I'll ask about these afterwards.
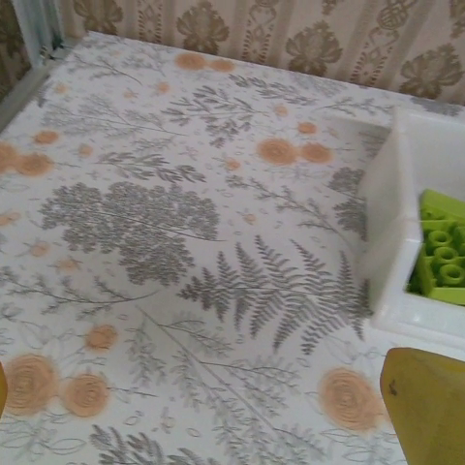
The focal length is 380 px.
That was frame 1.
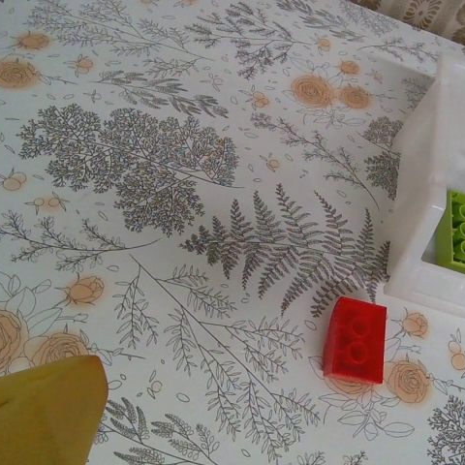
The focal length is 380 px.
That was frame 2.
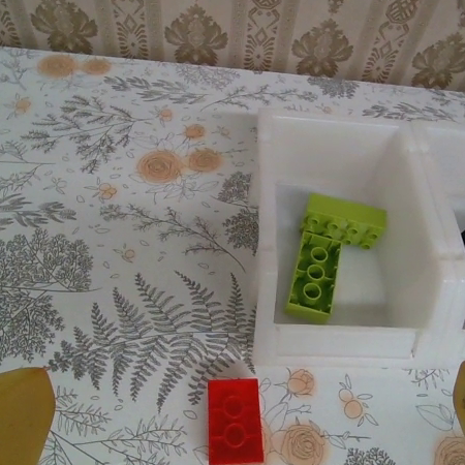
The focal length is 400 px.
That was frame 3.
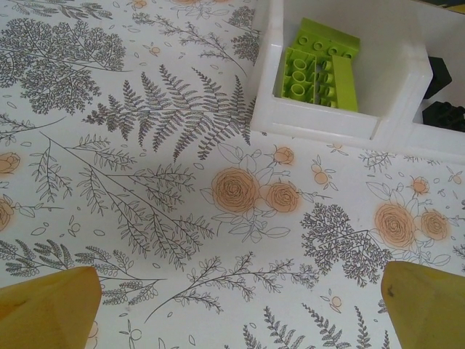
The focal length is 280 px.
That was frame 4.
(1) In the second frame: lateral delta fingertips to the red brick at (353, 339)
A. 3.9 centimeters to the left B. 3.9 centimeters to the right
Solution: B
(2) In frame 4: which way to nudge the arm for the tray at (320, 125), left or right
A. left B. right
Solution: B
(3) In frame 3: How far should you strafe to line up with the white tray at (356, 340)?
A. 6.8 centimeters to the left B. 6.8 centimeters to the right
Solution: B
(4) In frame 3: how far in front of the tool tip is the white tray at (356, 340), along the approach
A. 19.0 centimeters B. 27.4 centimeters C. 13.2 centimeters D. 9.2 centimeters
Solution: C
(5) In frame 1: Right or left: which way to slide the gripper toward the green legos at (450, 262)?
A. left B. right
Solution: B
